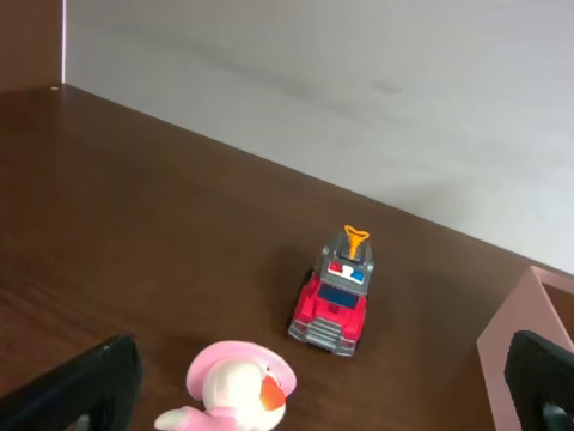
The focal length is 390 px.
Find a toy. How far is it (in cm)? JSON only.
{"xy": [331, 305], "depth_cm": 31.2}
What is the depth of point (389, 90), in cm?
56.3
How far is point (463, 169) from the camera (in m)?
0.589
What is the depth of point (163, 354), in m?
0.278
